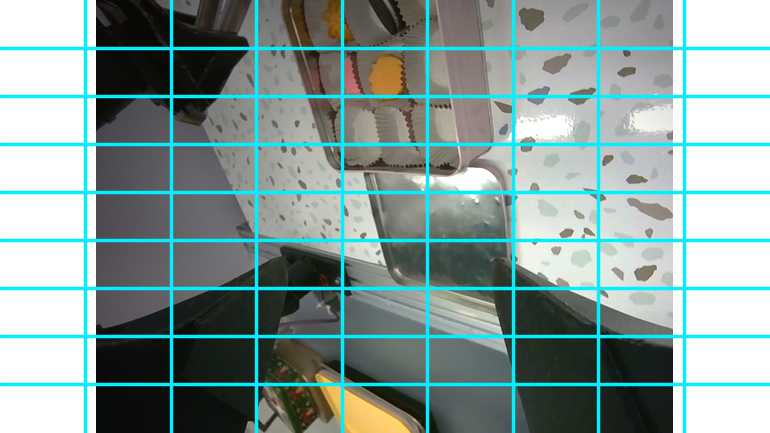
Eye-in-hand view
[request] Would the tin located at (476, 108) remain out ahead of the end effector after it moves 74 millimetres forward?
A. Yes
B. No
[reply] A. Yes
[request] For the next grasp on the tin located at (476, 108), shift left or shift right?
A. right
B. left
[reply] A. right
